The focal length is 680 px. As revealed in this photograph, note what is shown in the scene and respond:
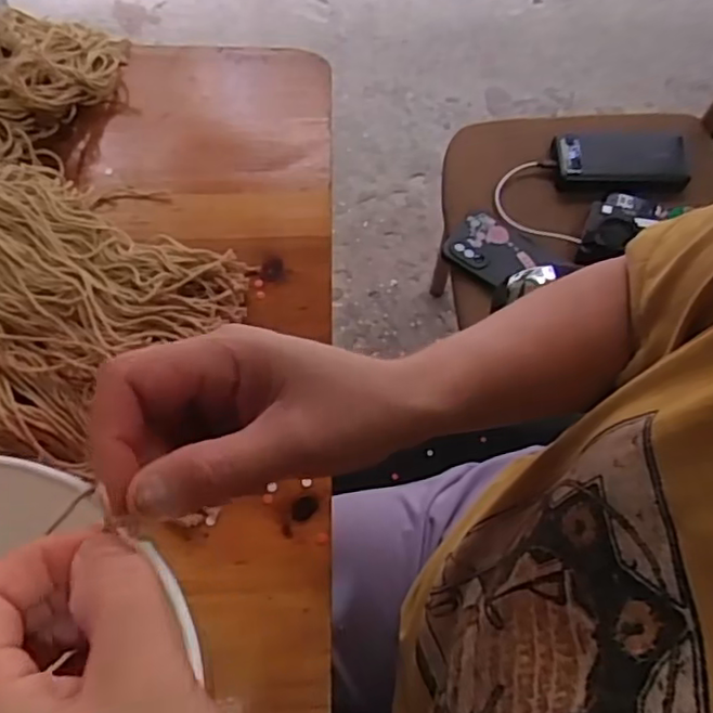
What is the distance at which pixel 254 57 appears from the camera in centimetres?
49.0

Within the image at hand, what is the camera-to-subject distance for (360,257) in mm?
1230

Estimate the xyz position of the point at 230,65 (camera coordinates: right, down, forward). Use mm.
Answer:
(-90, -208, 488)

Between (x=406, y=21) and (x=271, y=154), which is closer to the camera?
(x=271, y=154)

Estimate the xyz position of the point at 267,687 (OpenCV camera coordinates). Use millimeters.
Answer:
(-43, 160, 330)

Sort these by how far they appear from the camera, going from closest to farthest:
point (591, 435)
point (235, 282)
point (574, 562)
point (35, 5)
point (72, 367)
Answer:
point (574, 562), point (591, 435), point (72, 367), point (235, 282), point (35, 5)

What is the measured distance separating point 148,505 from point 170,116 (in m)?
0.34

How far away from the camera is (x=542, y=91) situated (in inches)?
55.38

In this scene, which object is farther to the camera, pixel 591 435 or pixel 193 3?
pixel 193 3

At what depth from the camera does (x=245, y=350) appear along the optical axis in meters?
0.24

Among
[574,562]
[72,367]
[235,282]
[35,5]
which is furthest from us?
[35,5]

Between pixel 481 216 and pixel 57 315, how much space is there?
530 millimetres

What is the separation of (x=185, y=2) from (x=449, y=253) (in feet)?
3.38

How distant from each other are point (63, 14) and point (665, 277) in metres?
1.49

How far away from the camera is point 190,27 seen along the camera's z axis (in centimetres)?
142.4

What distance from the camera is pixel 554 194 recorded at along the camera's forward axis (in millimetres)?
803

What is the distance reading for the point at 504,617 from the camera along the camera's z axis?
32.6 centimetres

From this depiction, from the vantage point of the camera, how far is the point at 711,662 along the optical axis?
22.9 cm

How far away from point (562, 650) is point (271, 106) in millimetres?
384

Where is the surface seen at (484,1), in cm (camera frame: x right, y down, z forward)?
(28.1, -77.7, 149.3)

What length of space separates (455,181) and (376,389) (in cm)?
59.8

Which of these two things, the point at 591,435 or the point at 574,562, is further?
the point at 591,435

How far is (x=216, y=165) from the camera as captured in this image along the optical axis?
0.45 m
